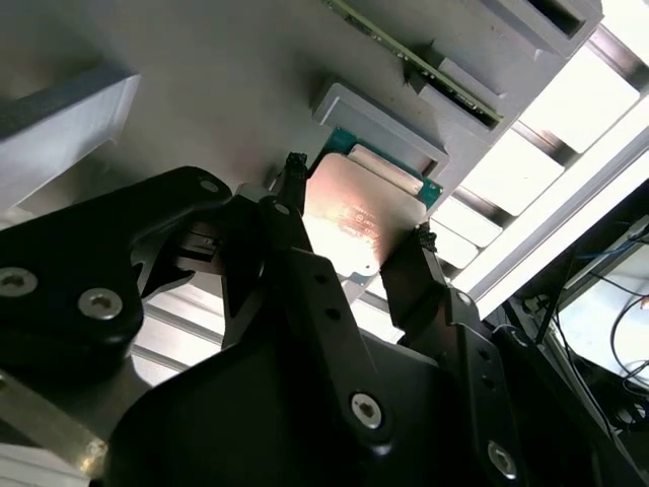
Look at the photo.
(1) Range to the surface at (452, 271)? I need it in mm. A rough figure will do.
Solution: 225mm
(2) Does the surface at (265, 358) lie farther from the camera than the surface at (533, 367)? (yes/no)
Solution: no
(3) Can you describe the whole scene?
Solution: A black robotic gripper with silver screws reaches towards a grey surface, with a shiny metal-topped chip at its fingertips. A thin green circuit board stands in a slot nearby. Bright slatted metal lies around the grey surface, and loose cables are visible on the right.
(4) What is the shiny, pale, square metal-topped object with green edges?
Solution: It looks like a computer processor, or CPU.
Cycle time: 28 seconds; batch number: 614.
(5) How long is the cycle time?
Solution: The cycle time is 28 seconds.
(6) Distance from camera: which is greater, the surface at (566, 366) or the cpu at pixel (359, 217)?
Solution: the surface at (566, 366)
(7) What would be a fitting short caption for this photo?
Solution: Robot gripper holding a computer chip
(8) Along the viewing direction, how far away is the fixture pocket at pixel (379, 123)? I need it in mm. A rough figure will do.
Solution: 158mm
